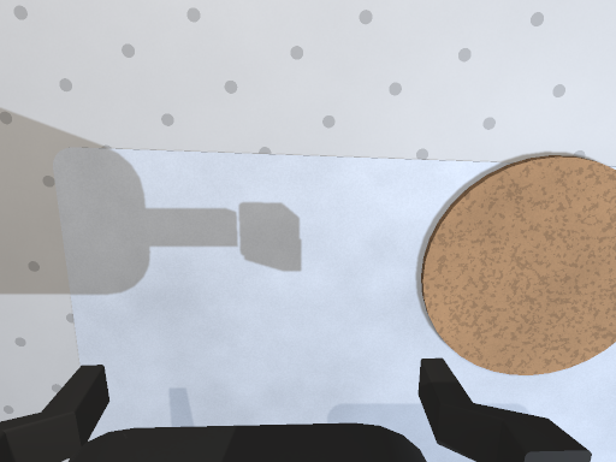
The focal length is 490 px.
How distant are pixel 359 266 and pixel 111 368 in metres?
0.124

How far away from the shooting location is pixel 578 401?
9.26 inches

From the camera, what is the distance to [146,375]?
0.230m

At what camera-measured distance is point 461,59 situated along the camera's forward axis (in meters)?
0.184

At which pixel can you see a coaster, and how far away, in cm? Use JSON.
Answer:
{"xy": [527, 266], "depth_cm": 20.8}

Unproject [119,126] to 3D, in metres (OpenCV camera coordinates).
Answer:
(-0.073, -0.040, 0.192)

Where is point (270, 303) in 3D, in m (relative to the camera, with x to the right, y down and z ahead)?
(-0.017, 0.032, 0.218)

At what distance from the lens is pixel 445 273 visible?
209 millimetres

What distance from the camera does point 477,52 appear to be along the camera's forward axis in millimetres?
184

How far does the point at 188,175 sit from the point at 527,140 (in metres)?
0.135

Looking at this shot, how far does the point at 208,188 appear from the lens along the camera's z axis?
0.200m

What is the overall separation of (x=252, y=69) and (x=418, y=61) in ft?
0.204

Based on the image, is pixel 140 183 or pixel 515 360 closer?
pixel 140 183

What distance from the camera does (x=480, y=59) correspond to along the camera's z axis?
0.605ft

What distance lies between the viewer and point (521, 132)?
19.4 cm

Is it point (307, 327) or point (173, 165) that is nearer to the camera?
point (173, 165)

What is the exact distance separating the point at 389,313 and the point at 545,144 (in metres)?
0.094
